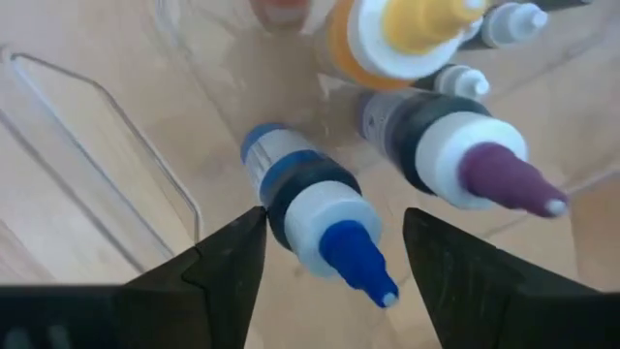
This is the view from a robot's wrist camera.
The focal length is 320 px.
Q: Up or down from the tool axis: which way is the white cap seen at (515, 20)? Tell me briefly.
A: Move up.
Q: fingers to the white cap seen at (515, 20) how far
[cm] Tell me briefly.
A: Around 11.5 cm, I'd say.
